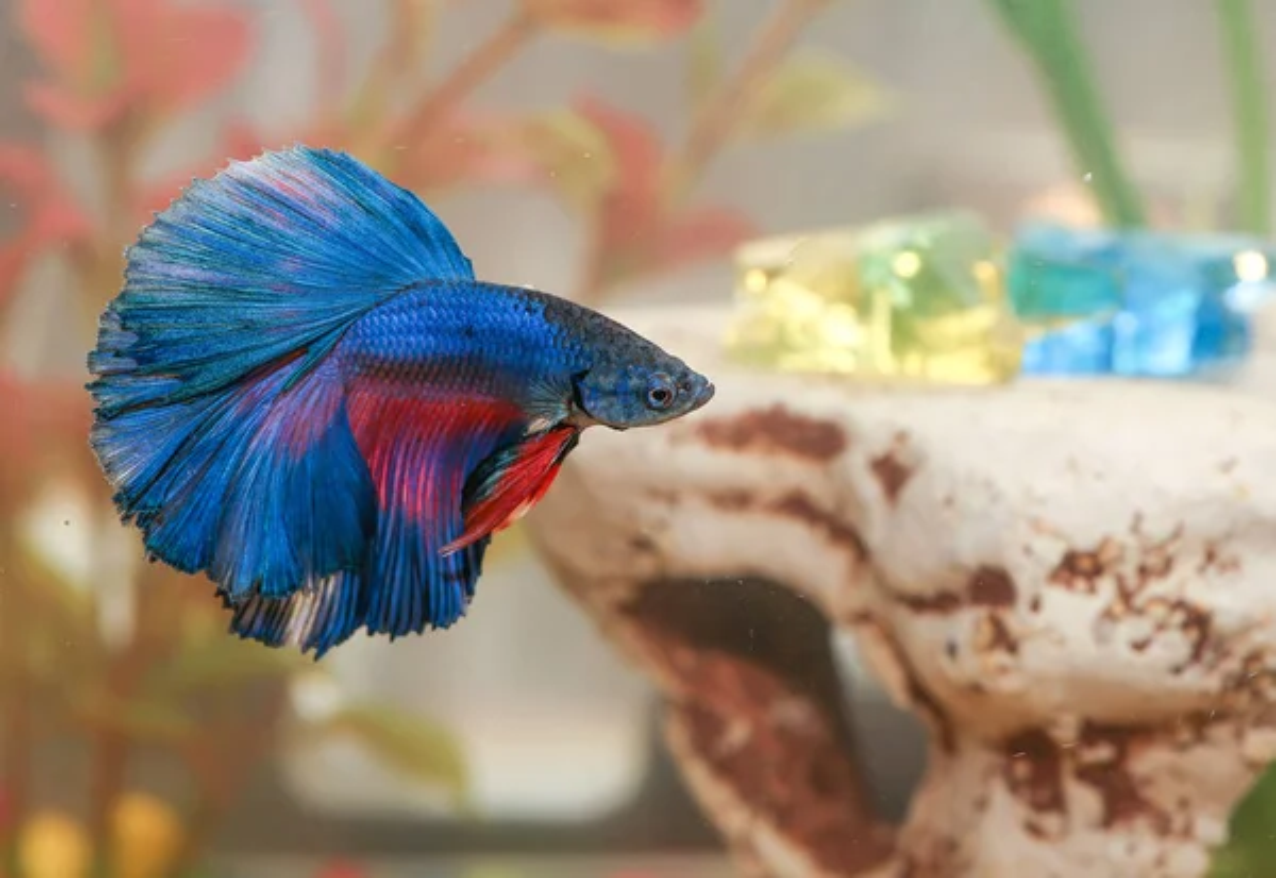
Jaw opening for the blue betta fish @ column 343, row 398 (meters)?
Maybe 0.046 m.
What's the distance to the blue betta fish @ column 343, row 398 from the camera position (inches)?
6.7 in or so.
